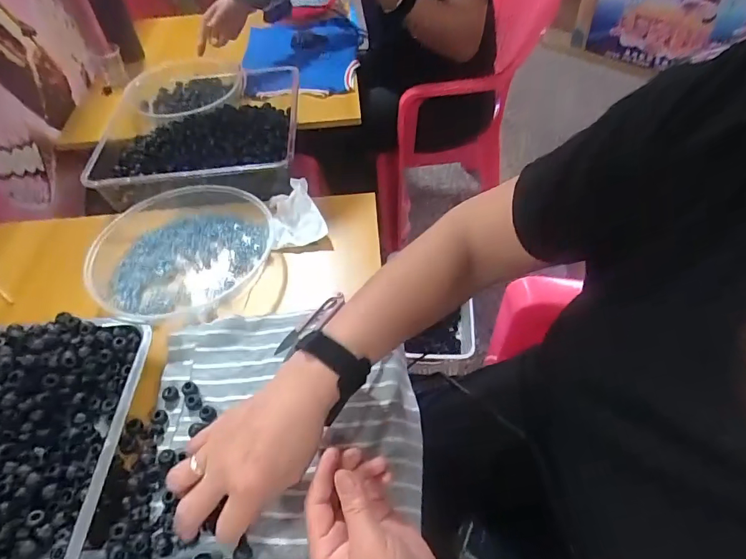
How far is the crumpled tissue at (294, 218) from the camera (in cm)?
64.2
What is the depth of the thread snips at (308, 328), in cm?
53.5
